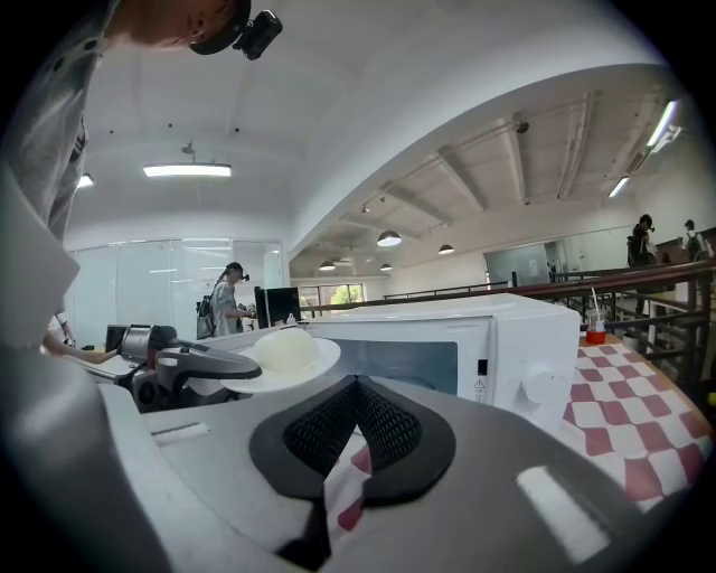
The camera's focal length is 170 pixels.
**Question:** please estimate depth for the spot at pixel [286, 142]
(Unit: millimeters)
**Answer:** Around 2121 mm

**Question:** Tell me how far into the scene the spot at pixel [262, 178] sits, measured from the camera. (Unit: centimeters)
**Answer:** Around 271.7 cm

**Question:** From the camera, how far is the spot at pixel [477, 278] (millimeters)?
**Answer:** Around 4333 mm

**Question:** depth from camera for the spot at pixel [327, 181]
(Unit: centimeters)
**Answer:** Around 209.4 cm

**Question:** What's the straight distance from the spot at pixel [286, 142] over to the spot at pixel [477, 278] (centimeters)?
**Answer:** Around 550.8 cm

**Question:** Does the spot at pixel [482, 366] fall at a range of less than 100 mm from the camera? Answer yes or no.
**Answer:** No

